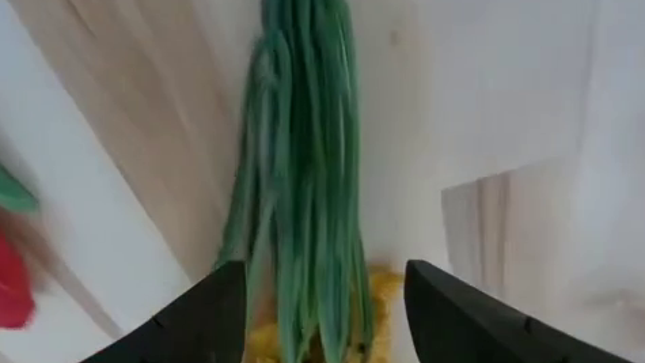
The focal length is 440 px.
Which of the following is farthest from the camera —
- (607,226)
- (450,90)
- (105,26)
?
(607,226)

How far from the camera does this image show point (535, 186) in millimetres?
151

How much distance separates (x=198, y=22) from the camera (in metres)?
0.109

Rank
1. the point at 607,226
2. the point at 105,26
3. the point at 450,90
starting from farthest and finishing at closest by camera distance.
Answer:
the point at 607,226, the point at 450,90, the point at 105,26

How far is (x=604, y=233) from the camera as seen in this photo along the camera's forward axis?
166 millimetres

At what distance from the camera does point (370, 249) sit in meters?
0.159

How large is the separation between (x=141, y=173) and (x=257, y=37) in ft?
0.179

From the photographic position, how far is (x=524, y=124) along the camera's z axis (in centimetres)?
13.6

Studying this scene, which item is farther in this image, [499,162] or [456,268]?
[456,268]

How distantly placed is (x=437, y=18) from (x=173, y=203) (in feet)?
0.307

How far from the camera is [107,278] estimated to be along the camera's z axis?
0.503 ft

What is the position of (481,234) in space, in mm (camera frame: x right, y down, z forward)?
(56, 19, 160)

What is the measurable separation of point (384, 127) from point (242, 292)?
67 mm

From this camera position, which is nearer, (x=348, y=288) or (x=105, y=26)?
(x=105, y=26)

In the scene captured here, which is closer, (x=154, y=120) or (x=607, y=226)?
(x=154, y=120)

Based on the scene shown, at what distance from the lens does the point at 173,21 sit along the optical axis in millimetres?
108

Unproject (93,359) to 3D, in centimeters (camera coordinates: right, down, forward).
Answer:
(-3.1, 2.4, 5.6)

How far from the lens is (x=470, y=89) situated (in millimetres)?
128

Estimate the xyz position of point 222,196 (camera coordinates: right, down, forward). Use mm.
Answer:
(-32, 5, 139)

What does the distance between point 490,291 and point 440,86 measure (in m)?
0.094

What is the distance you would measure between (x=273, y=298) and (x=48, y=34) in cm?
10.3

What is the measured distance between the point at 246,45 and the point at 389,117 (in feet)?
0.148

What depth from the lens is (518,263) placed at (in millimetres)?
171
